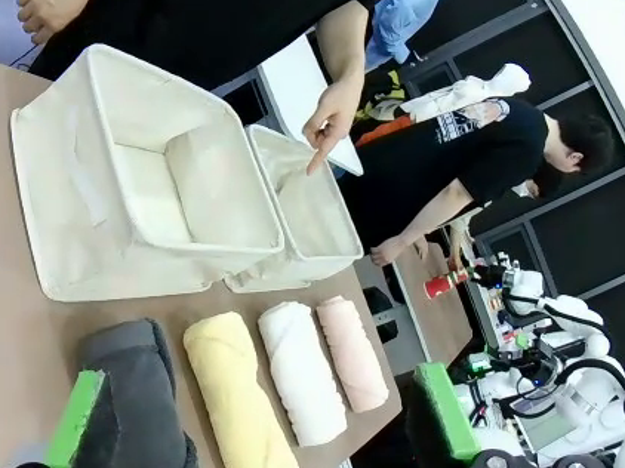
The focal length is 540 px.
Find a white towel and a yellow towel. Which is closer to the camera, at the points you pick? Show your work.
White towel: at (301, 368), depth ≈ 73.7 cm
Yellow towel: at (261, 464), depth ≈ 56.2 cm
Compare the depths: 56.2 < 73.7
Answer: yellow towel
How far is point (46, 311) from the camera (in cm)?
47.8
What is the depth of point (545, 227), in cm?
422.6
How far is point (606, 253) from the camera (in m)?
3.881
